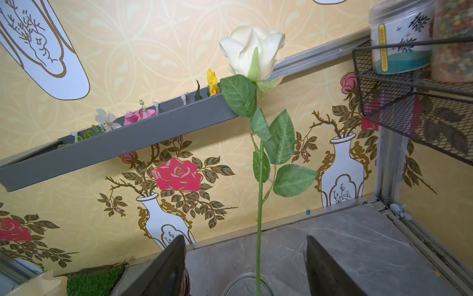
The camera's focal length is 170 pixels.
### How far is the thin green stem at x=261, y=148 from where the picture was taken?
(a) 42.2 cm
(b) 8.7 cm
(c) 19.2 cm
(c) 19.2 cm

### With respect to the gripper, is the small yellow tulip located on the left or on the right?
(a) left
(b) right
(a) left

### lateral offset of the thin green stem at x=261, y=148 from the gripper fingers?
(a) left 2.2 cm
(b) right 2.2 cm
(b) right 2.2 cm

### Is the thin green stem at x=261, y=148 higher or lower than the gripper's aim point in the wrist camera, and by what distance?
Up 0.2 cm

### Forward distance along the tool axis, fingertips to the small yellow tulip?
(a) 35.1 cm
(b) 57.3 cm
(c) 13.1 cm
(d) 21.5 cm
(d) 21.5 cm

